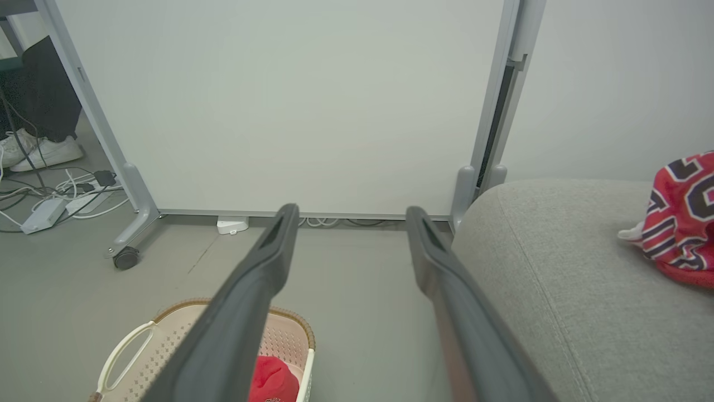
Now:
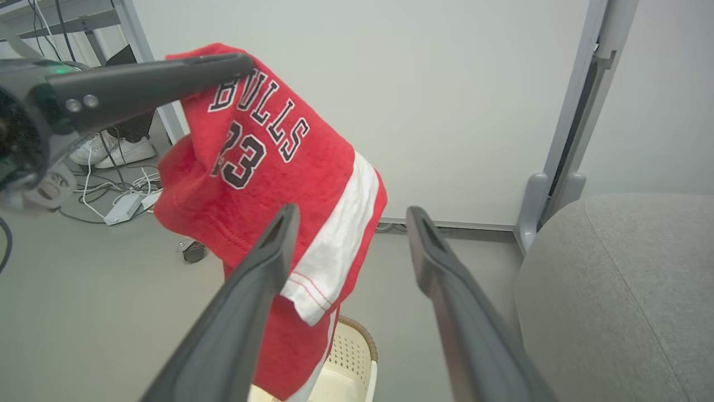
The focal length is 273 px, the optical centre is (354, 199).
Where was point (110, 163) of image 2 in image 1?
[28, 166]
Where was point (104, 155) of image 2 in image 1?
[21, 157]
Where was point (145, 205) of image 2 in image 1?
[70, 210]
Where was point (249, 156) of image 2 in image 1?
moved
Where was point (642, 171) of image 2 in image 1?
[554, 163]
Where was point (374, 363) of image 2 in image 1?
[311, 350]
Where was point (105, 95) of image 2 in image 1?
moved
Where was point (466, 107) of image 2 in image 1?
[399, 104]
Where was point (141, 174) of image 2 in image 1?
[65, 177]
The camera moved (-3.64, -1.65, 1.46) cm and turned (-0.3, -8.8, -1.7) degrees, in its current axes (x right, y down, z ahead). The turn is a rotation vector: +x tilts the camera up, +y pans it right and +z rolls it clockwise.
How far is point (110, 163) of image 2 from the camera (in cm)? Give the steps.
Same point in image 1: (28, 166)
Lens distortion: too large to triangulate
Depth ~ 138.8 cm
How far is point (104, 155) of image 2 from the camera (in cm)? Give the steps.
Same point in image 1: (21, 157)
Lens distortion: too large to triangulate
Depth ~ 136.2 cm
